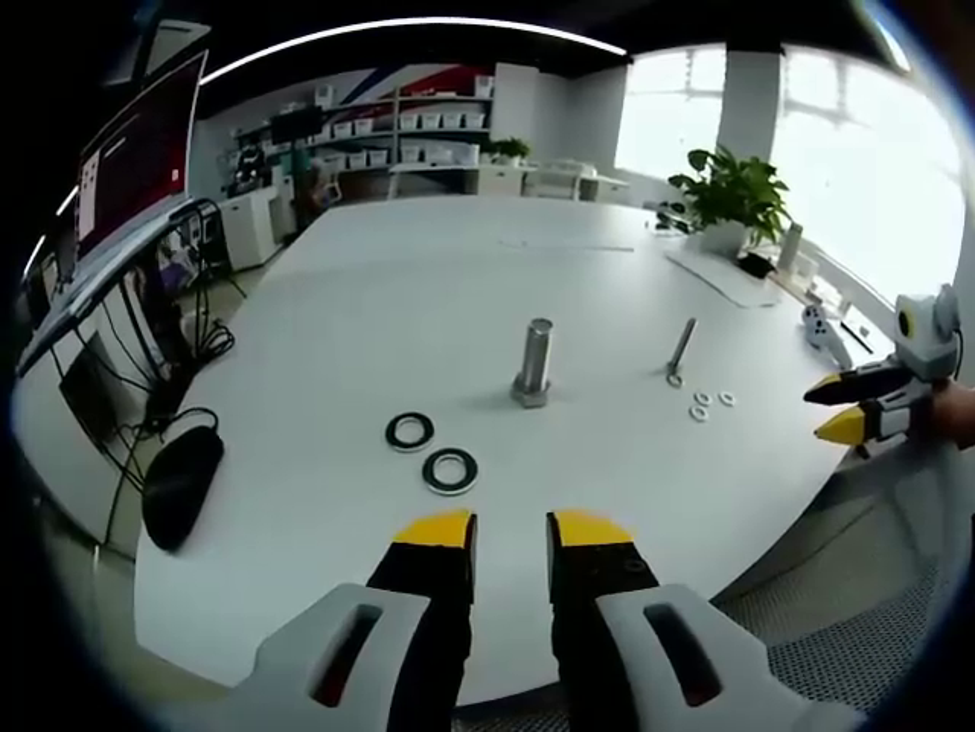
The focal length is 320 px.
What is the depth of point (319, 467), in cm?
19.1
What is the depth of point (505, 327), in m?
0.34
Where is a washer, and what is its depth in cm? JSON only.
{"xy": [451, 453], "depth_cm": 21.4}
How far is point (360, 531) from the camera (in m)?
0.16
